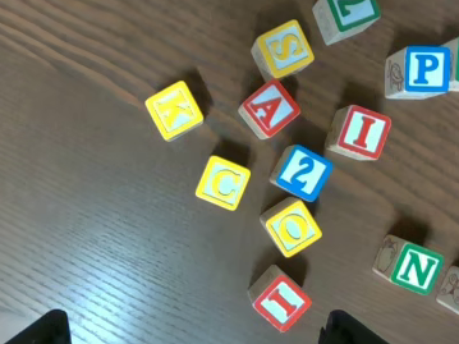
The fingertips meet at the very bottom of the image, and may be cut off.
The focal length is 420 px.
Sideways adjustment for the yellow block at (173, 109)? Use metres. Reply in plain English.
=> The side offset from the fingertips to the yellow block at (173, 109) works out to 0.012 metres left.
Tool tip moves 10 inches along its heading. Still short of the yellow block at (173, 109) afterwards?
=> No.
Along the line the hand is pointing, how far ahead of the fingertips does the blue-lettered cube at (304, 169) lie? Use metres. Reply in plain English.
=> The approach-axis offset between the TCP and the blue-lettered cube at (304, 169) is 0.184 metres.
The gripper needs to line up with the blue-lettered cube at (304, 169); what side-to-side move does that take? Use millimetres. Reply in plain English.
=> The lateral move that lines the hand up with the blue-lettered cube at (304, 169) is 75 millimetres right.
